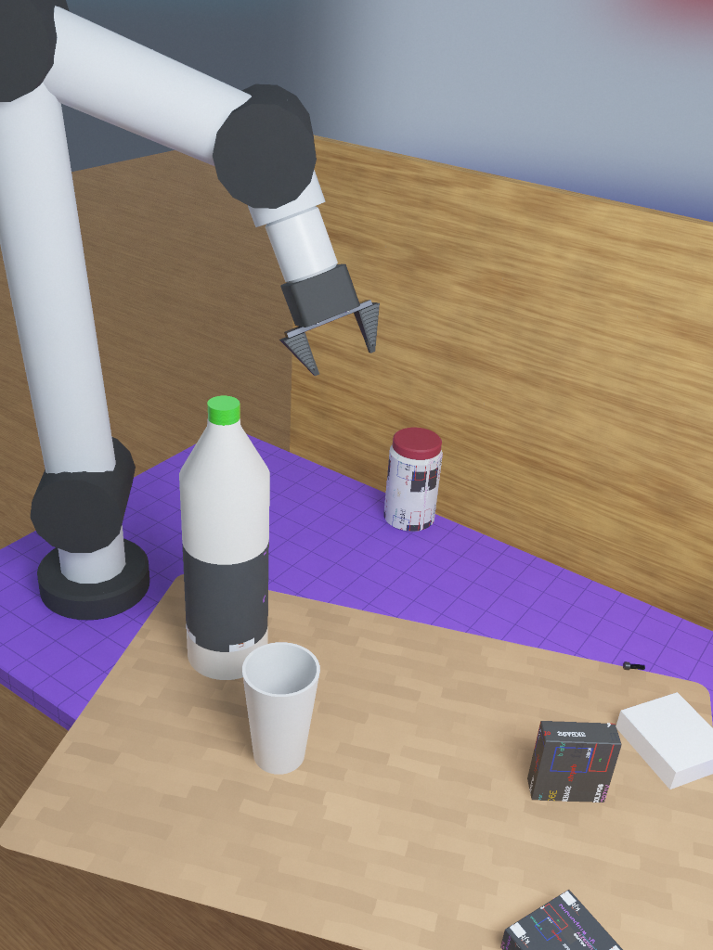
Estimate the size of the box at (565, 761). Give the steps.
Physical size: about 7.7 cm
Opposite edges: (531, 760), (615, 763)
Apparent size = sqrt((615 - 531)^2 + (763 - 760)^2) = 84 px
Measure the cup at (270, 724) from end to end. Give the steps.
Physical size: about 12.5 cm
Opposite edges: (262, 769), (285, 643)
Apparent size = sqrt((285 - 262)^2 + (769 - 643)^2) = 128 px
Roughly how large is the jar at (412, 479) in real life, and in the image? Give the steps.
Physical size: about 13.8 cm
Opposite edges: (408, 530), (418, 428)
Apparent size = sqrt((418 - 408)^2 + (530 - 428)^2) = 102 px
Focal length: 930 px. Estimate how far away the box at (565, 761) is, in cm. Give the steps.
Distance from the camera = focal length * physical size / apparent size = 930 * 7.7 / 84 = 85.2 cm
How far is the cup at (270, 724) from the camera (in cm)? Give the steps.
Distance from the camera = focal length * physical size / apparent size = 930 * 12.5 / 128 = 90.8 cm
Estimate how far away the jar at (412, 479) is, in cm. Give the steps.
Distance from the camera = focal length * physical size / apparent size = 930 * 13.8 / 102 = 125.8 cm
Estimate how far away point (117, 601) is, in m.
1.060
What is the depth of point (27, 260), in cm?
86.3
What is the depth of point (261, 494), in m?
0.897
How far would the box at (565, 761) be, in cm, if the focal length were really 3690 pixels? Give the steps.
Distance from the camera = focal length * physical size / apparent size = 3690 * 7.7 / 84 = 338.2 cm
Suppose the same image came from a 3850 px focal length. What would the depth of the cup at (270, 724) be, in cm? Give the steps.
Distance from the camera = focal length * physical size / apparent size = 3850 * 12.5 / 128 = 376.0 cm
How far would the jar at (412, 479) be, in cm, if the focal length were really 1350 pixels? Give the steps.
Distance from the camera = focal length * physical size / apparent size = 1350 * 13.8 / 102 = 182.6 cm
